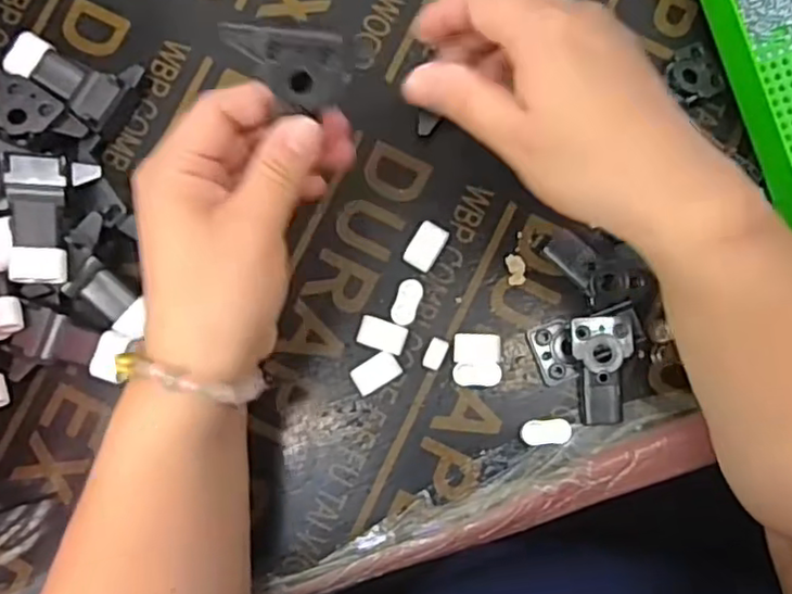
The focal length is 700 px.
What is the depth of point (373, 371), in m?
0.390
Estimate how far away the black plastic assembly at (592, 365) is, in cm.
38.9
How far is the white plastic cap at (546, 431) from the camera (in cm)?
38.9
